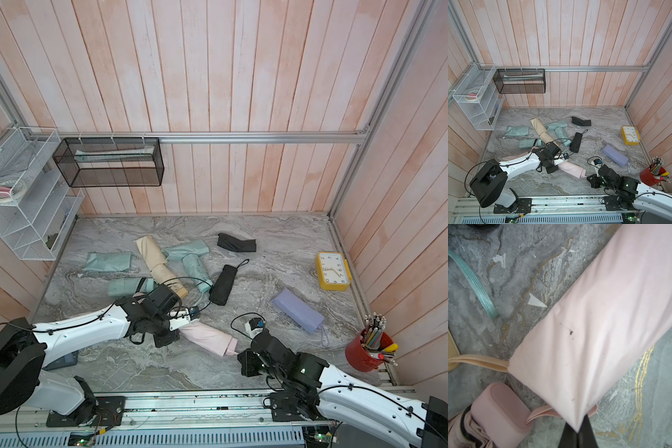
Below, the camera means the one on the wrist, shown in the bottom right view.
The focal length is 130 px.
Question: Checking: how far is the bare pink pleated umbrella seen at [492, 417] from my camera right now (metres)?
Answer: 0.108 m.

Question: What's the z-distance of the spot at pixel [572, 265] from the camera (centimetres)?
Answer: 11.3 cm.

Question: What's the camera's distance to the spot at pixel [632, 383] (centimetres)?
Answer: 10.9 cm.

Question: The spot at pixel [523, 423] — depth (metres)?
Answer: 0.111 m.

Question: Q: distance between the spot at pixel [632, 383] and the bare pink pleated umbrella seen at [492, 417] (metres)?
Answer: 0.123 m.

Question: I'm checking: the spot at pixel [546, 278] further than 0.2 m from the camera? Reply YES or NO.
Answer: NO.

